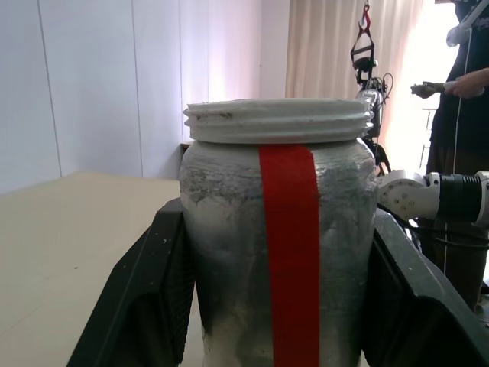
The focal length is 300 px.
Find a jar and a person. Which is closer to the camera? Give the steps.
Jar: pixel (275, 230), depth ≈ 5.8 cm
Person: pixel (458, 85), depth ≈ 90.8 cm
Compare the depths: 5.8 < 90.8
Answer: jar
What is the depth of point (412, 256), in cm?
6.3
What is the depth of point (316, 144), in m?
0.063
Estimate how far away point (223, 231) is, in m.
0.062
